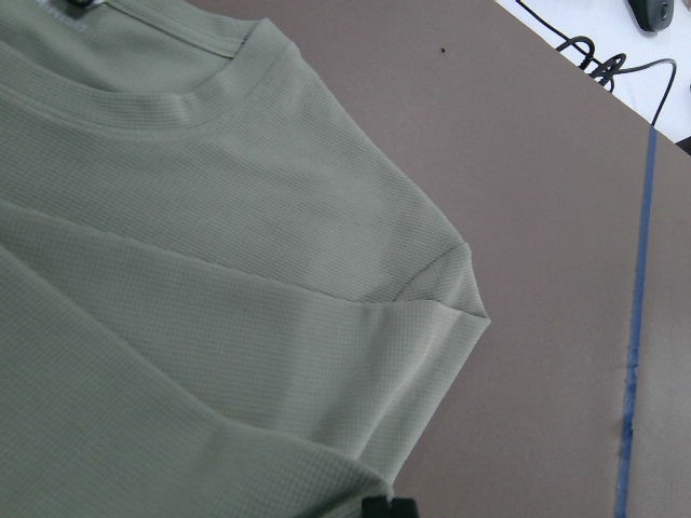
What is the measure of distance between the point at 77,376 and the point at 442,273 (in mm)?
188

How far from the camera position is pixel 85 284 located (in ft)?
0.69

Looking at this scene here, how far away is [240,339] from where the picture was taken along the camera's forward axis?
232mm

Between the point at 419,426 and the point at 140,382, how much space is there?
141mm

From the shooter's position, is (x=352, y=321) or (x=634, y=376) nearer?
(x=352, y=321)

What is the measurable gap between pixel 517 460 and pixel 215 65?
277 mm

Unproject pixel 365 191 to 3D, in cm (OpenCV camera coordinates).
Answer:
(1.1, -3.8, 28.8)

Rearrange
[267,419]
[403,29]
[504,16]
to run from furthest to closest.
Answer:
[504,16] → [403,29] → [267,419]

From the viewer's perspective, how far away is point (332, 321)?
25.7cm

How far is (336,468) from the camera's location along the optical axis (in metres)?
0.16

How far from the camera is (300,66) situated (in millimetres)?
289

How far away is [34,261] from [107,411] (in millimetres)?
68

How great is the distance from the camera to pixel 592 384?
0.33 metres

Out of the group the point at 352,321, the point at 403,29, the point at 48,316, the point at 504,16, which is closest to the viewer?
the point at 48,316

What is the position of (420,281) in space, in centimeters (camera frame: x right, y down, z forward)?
(4.2, 1.4, 28.4)

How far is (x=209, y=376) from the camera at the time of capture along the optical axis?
0.22 meters

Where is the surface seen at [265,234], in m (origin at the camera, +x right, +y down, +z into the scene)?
(-0.041, -0.011, 0.252)

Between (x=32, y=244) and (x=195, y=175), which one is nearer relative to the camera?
(x=32, y=244)

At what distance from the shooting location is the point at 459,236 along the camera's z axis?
30.0cm

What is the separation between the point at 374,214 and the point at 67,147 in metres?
0.16

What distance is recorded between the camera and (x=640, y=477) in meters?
0.33

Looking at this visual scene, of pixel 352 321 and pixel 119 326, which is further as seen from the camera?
pixel 352 321
